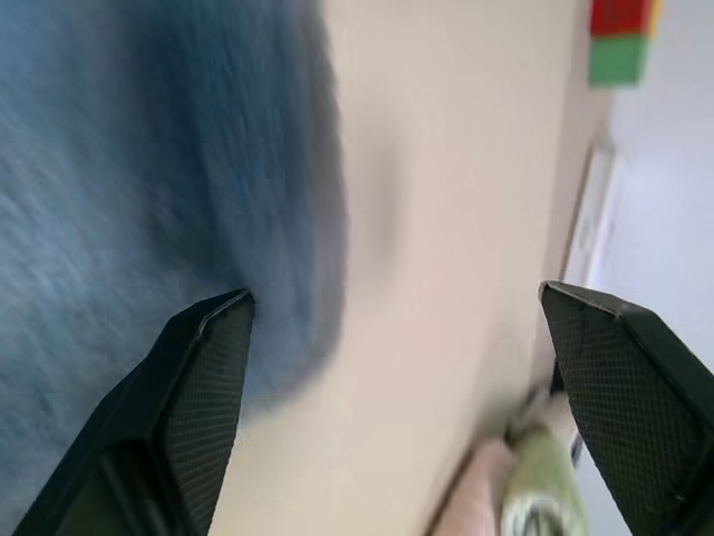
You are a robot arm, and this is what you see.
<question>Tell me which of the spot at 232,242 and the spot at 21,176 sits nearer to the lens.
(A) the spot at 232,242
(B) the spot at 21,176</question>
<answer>(B) the spot at 21,176</answer>
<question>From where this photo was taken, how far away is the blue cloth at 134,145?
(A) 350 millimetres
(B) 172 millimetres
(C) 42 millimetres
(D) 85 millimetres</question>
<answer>(D) 85 millimetres</answer>
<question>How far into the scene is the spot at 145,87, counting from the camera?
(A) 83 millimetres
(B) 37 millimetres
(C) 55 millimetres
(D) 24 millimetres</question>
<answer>(A) 83 millimetres</answer>
